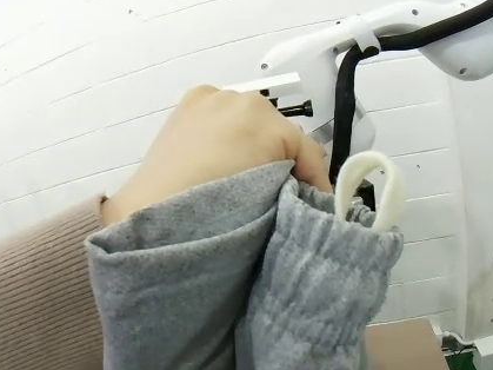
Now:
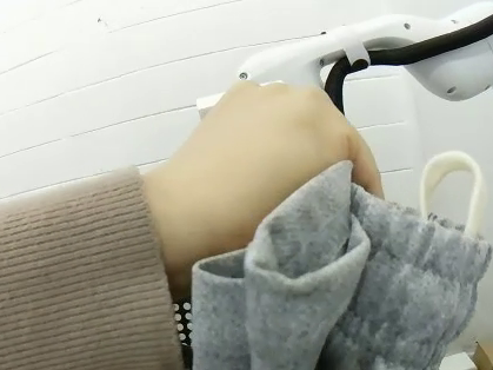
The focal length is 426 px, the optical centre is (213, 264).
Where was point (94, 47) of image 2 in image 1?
[126, 39]
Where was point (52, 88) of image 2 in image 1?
[86, 81]
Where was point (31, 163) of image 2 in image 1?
[69, 154]
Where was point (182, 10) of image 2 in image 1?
out of view
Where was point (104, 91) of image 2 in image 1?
[138, 81]
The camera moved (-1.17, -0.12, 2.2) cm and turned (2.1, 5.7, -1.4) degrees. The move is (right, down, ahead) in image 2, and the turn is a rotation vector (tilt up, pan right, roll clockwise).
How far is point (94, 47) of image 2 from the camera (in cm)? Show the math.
Same point in image 1: (126, 39)
Lens distortion: too large to triangulate
Estimated depth ≈ 163.7 cm
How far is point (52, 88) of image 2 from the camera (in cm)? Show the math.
Same point in image 1: (86, 81)
Lens distortion: too large to triangulate
Estimated depth ≈ 170.1 cm
